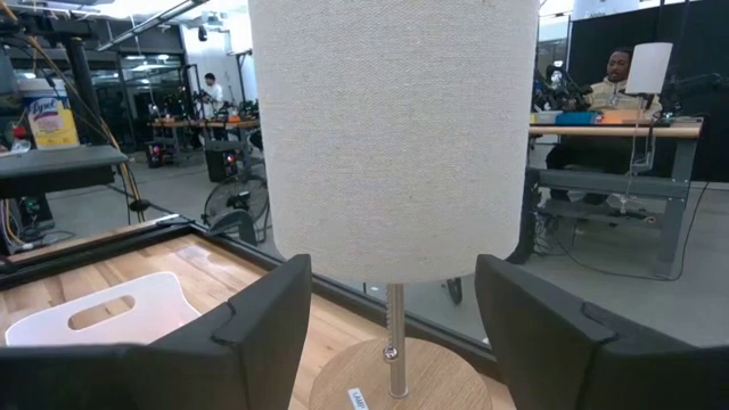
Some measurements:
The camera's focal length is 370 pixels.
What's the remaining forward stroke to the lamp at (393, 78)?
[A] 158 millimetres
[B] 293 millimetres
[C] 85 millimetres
C
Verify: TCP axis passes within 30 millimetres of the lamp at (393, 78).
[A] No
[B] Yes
A
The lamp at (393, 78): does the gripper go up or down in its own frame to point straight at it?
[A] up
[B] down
A
